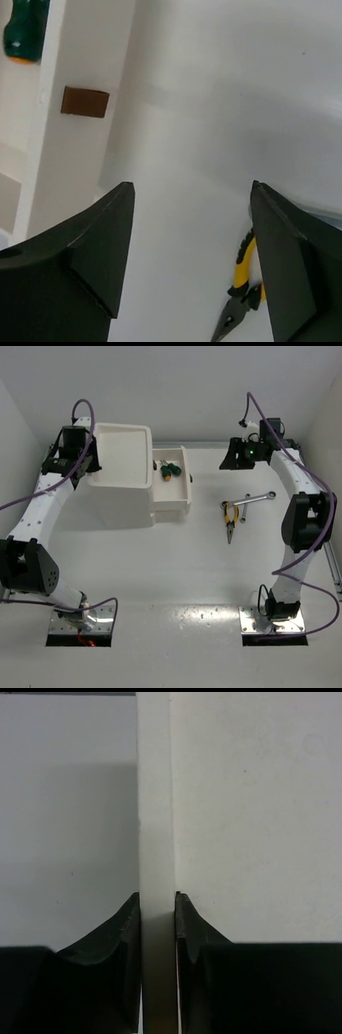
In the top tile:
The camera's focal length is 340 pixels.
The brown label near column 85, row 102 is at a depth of 25.7 cm.
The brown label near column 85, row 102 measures 2.1 cm across.
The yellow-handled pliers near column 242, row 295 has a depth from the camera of 32.3 cm.
